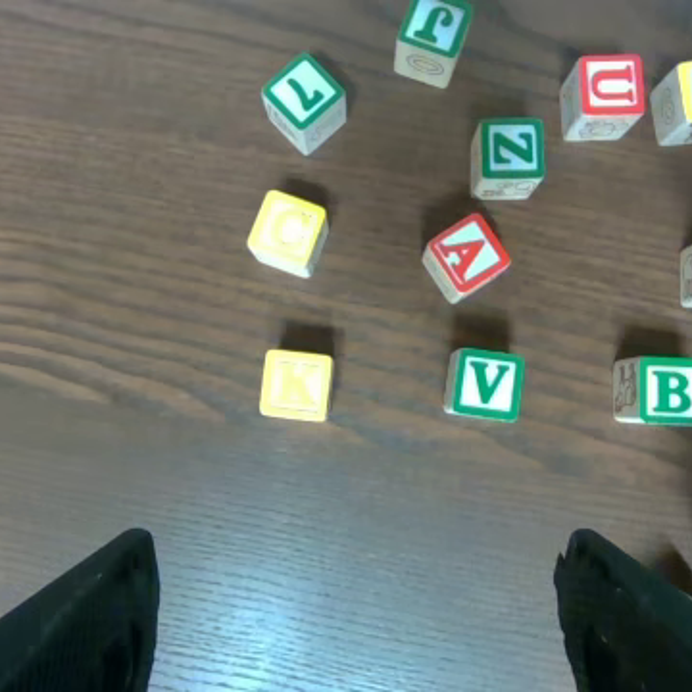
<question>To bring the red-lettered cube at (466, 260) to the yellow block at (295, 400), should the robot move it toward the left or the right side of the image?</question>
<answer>left</answer>
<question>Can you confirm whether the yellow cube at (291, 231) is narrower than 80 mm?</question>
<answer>Yep</answer>
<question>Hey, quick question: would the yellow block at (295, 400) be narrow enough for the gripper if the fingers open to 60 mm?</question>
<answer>Yep</answer>
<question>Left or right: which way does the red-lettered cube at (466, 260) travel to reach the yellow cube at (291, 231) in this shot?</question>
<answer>left</answer>
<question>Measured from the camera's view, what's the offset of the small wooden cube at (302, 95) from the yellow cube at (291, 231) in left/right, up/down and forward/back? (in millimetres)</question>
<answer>5 to the right / 66 up / 6 forward</answer>
